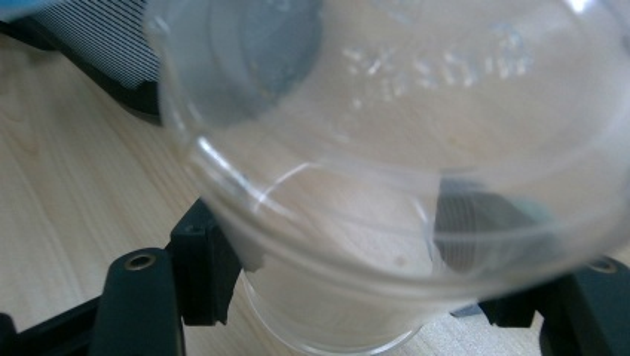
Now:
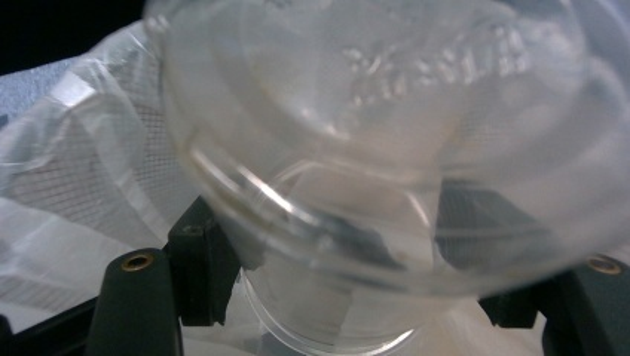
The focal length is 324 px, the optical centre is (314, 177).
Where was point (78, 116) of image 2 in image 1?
out of view
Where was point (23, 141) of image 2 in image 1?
out of view
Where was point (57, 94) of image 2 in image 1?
out of view
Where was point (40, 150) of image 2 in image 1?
out of view
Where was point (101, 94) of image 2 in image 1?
out of view
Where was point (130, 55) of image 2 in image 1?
out of view
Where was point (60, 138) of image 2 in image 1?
out of view
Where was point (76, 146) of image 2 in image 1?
out of view
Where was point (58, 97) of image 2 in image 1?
out of view
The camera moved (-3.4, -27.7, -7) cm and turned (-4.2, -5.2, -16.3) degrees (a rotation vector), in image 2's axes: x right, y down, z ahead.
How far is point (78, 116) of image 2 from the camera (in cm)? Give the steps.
Match in image 1: out of view, so can't triangulate
Depth by eye ≈ 12.2 cm
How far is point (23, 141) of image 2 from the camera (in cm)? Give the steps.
Match in image 1: out of view, so can't triangulate
Depth by eye ≈ 11.2 cm
